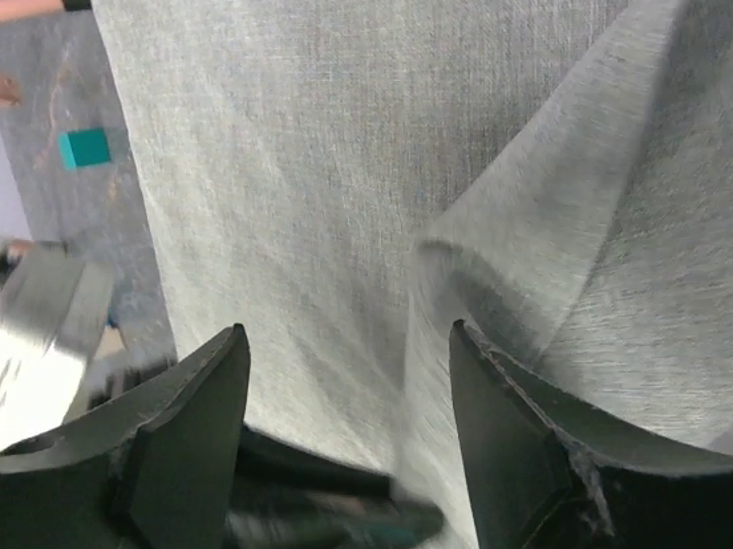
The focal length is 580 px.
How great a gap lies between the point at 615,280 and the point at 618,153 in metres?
0.038

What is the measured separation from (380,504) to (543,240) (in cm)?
11.5

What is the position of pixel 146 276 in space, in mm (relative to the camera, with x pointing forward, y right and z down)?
(423, -163, 1)

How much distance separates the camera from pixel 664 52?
0.144 m

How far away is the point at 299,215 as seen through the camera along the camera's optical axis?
27.1 centimetres

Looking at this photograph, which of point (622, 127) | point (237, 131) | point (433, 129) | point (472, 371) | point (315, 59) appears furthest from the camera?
point (237, 131)

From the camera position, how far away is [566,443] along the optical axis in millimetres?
76

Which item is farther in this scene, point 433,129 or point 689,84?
point 433,129

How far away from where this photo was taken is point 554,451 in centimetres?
7.4

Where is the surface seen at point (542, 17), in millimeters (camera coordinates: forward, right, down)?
(165, 50, -74)

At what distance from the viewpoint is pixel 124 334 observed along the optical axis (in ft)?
1.613

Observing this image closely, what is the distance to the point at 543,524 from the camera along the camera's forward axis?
0.078 m

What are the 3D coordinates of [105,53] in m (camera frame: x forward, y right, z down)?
(0.371, -0.171, -0.145)

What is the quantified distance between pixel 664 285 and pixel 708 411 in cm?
3.8

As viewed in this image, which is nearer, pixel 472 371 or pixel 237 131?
pixel 472 371

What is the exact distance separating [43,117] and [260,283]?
12.55 inches

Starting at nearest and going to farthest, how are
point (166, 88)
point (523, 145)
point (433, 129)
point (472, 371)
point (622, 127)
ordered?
1. point (472, 371)
2. point (622, 127)
3. point (523, 145)
4. point (433, 129)
5. point (166, 88)

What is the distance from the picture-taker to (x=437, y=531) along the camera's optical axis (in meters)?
0.219

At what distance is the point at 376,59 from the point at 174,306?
256mm

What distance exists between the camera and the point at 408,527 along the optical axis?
0.210 m

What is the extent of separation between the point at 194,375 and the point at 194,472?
17 millimetres

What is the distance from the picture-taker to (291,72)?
0.246m

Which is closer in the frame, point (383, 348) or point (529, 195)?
point (529, 195)
